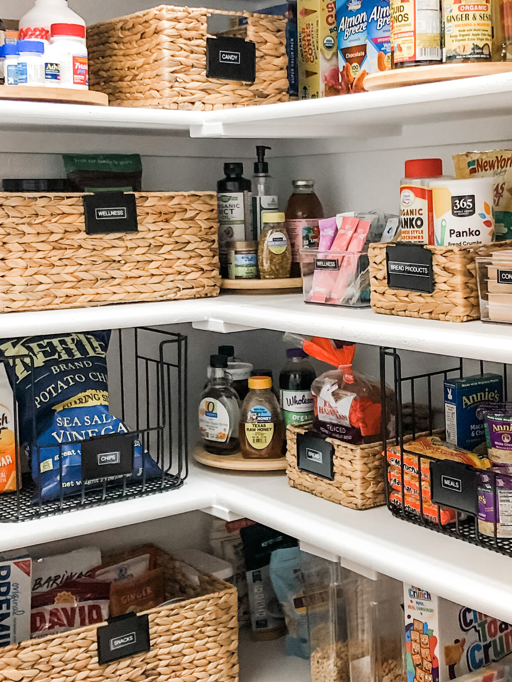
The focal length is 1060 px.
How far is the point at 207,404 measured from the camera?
86.7 inches

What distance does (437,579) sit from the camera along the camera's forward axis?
1.51 metres

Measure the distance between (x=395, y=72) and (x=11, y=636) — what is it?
3.97ft

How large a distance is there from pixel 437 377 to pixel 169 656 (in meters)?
0.73

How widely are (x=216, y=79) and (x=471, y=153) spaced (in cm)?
50

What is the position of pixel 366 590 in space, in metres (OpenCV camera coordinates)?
(0.20, 0.45, 1.91)

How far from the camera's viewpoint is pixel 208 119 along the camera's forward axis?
6.27ft

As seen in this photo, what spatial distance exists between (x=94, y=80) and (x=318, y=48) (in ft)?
1.48

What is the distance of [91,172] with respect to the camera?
2083 mm

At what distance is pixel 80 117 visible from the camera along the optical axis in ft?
5.78

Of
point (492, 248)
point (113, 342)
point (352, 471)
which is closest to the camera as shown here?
point (492, 248)

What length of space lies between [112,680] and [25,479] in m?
0.41

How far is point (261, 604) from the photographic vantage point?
2303mm

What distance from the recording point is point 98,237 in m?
1.90

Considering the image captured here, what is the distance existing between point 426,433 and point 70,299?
0.67 meters

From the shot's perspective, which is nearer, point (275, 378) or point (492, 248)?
point (492, 248)

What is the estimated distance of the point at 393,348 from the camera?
1.74 meters

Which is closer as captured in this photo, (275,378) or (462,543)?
(462,543)

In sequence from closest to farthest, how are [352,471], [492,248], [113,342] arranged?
[492,248] < [352,471] < [113,342]

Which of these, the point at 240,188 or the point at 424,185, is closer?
the point at 424,185

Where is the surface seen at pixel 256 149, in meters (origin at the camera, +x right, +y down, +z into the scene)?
(0.00, -0.41, 2.26)

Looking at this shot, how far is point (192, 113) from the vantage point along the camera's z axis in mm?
1912

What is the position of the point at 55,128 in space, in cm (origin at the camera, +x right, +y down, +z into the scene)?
(-40, -42, 213)
